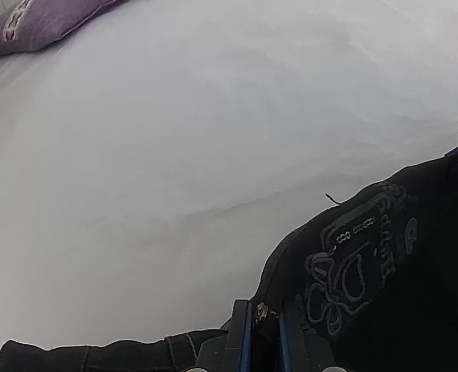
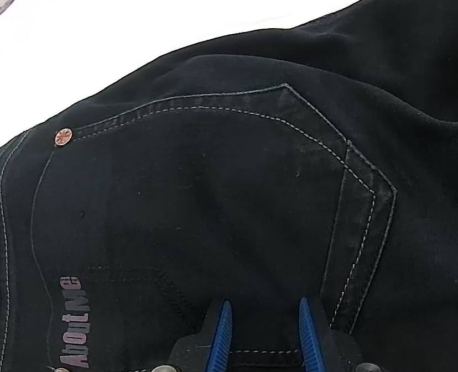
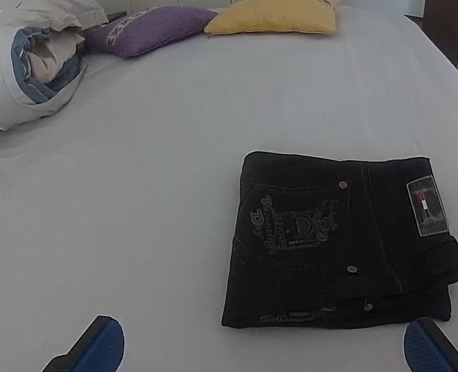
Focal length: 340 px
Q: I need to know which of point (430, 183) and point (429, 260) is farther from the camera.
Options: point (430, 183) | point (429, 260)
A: point (430, 183)
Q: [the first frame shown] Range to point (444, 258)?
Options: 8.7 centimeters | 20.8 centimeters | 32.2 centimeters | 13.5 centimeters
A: 20.8 centimeters
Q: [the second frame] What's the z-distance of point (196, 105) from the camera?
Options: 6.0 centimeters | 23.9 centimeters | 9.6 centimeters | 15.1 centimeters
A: 15.1 centimeters
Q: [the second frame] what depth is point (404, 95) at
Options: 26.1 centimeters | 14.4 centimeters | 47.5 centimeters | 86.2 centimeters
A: 14.4 centimeters
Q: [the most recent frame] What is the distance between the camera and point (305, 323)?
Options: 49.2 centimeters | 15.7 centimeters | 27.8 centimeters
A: 27.8 centimeters
